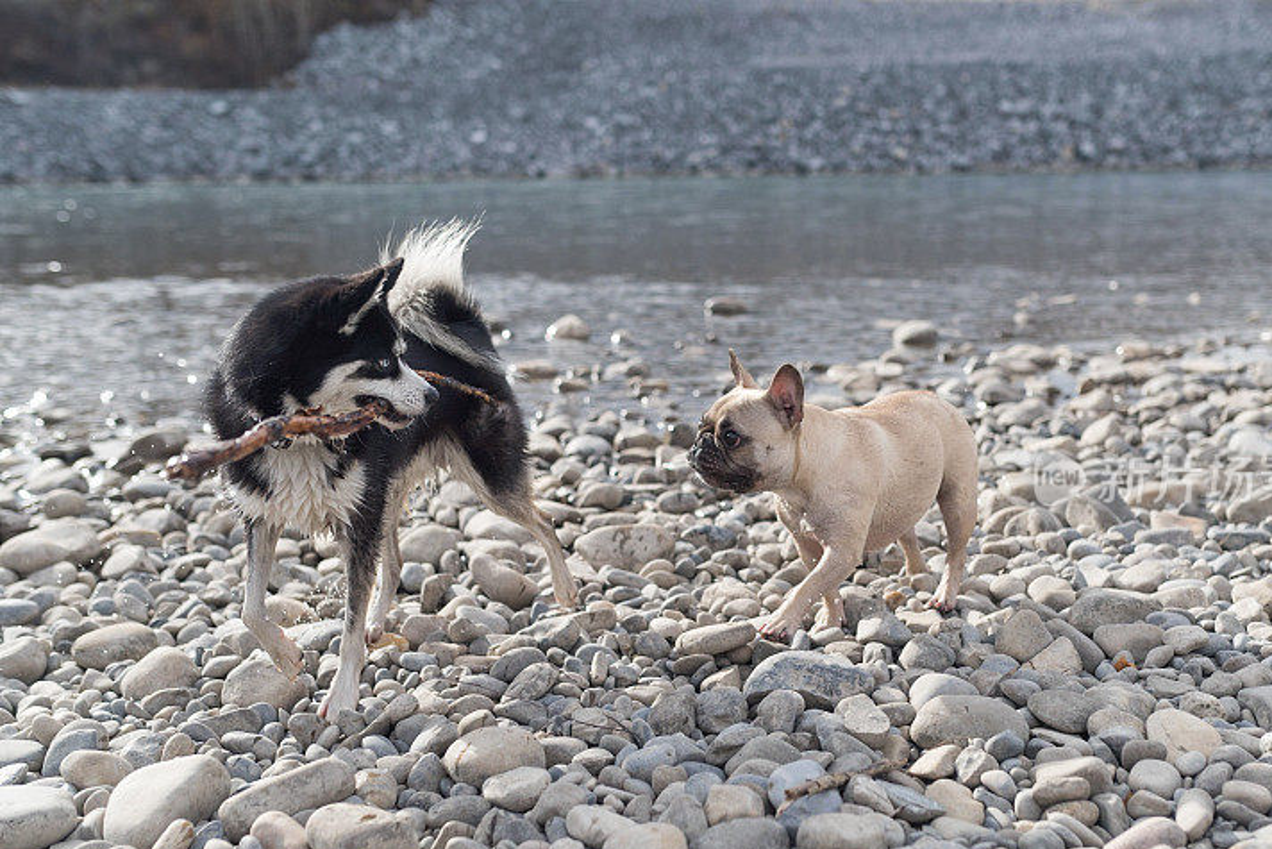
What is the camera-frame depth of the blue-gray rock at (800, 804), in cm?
325.2
